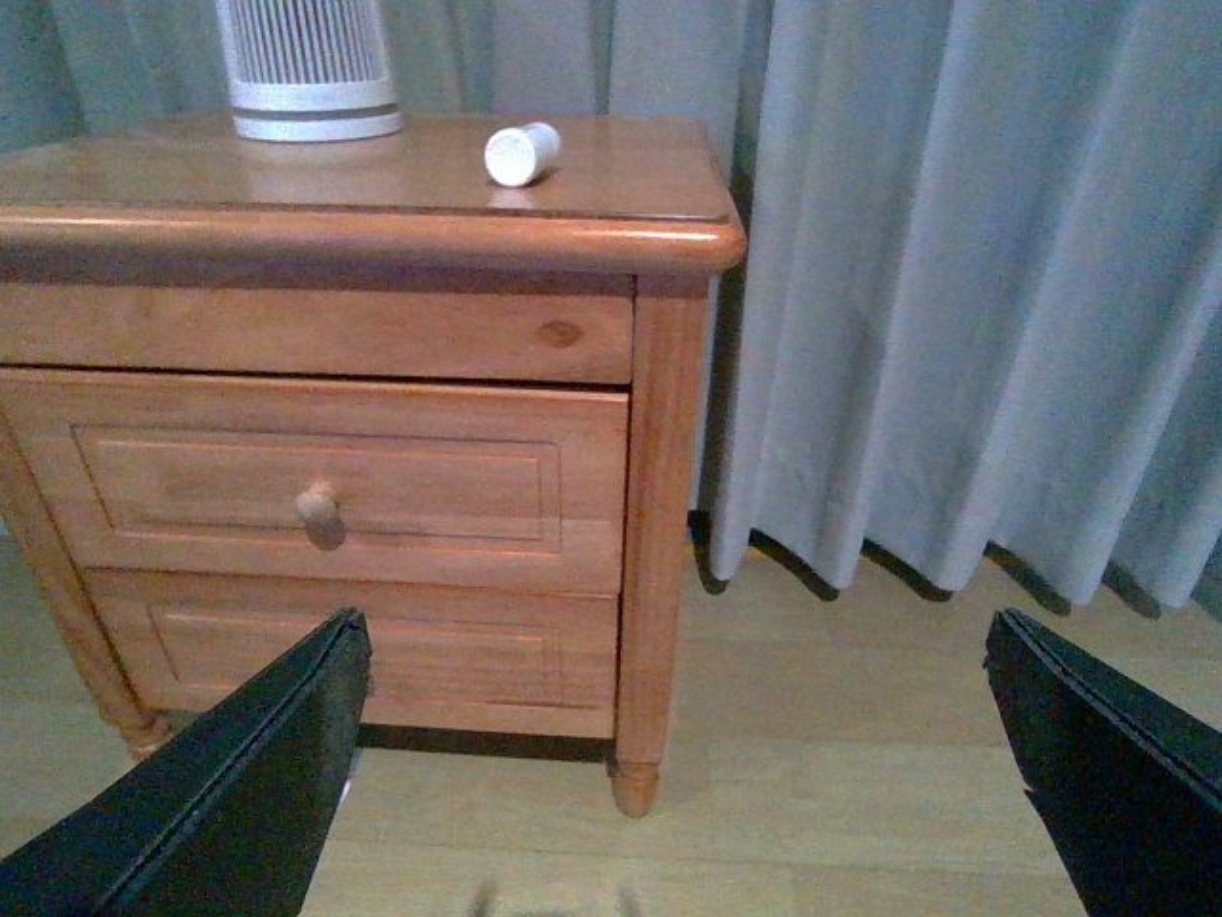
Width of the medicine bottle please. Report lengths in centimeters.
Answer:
Edge to edge, the medicine bottle spans 2.9 cm.
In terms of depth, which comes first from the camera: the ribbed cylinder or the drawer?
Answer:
When the ribbed cylinder and the drawer are compared by distance to the camera, the closer is the drawer.
